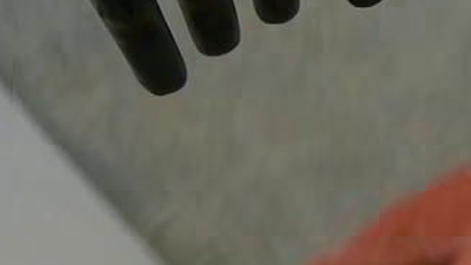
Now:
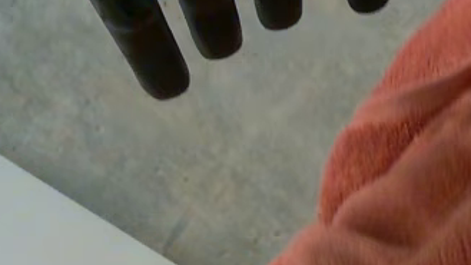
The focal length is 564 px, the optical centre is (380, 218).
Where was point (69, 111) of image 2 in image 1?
[103, 97]
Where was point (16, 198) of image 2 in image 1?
[38, 172]
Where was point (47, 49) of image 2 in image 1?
[102, 39]
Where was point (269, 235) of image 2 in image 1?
[242, 254]
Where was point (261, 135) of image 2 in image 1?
[263, 168]
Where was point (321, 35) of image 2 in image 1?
[342, 100]
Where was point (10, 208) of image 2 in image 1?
[32, 184]
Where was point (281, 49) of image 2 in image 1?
[304, 102]
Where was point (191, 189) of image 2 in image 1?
[187, 195]
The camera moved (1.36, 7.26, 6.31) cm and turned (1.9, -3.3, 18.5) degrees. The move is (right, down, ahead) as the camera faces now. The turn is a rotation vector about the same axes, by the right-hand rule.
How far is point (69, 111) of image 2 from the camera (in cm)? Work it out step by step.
Match in image 1: (103, 97)
Lens distortion: small
Without the rotation = (103, 97) rotated by (-1.9, 3.3, -18.5) degrees = (123, 205)
Parallax in y = 205 - 111 = 94 px
Pixels from centre = 205 - 218 = -13 px
Depth = (focal length × move down - pixels from centre × move ahead) / parallax = (564 × 7.26 - (-13) × 6.31) / 94 = (4094.64 - (-82.03)) / 94 = 4176.67 / 94 = 44.4 cm
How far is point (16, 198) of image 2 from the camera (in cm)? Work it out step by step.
Match in image 1: (38, 172)
Lens distortion: small
Without the rotation = (38, 172) rotated by (-1.9, 3.3, -18.5) degrees = (86, 294)
Parallax in y = 294 - 198 = 96 px
Pixels from centre = 294 - 218 = 76 px
Depth = (focal length × move down - pixels from centre × move ahead) / parallax = (564 × 7.26 - 76 × 6.31) / 96 = (4094.64 - 479.56) / 96 = 3615.08 / 96 = 37.7 cm
